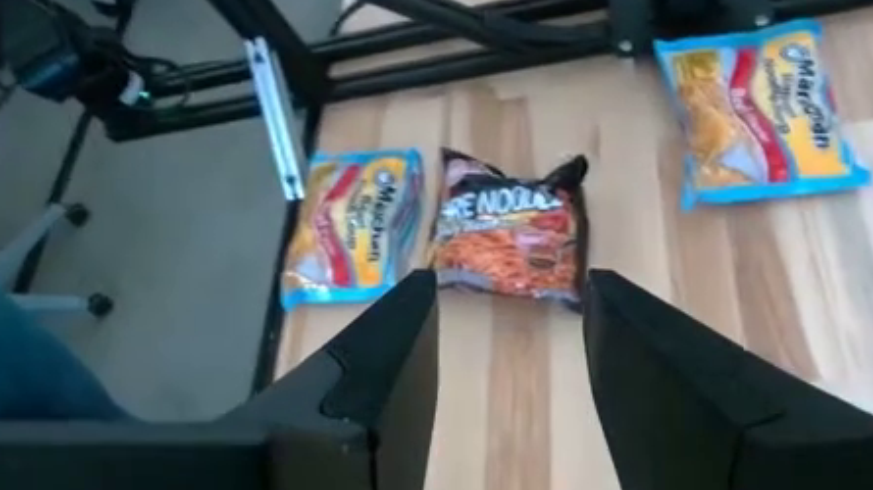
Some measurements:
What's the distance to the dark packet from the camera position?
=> 45.6 cm.
